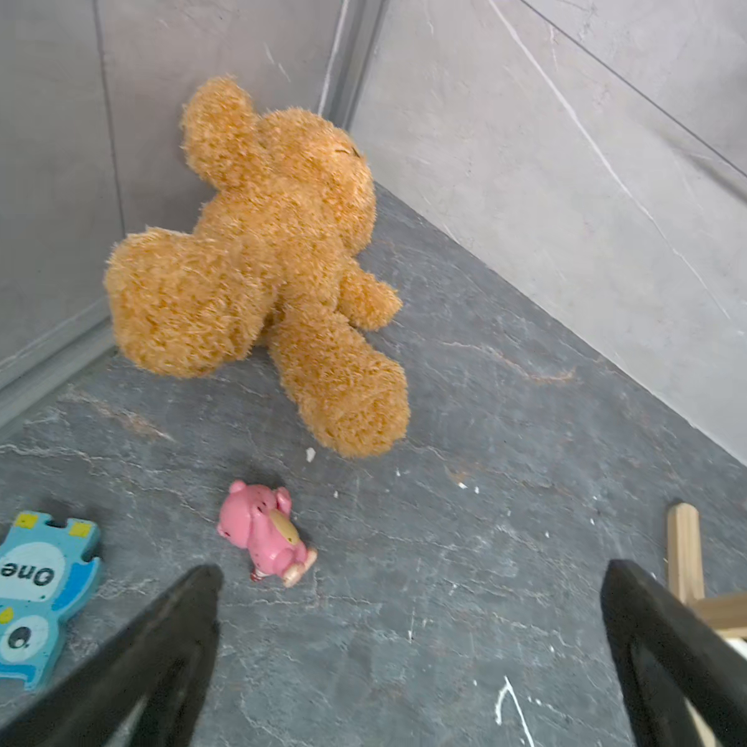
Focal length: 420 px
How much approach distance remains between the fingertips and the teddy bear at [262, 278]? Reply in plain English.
Estimated 17.6 centimeters.
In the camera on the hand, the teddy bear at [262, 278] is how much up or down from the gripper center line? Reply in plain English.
The teddy bear at [262, 278] is 1.6 centimeters up.
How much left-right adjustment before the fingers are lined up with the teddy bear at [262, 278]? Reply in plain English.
My estimate is 8.8 centimeters left.
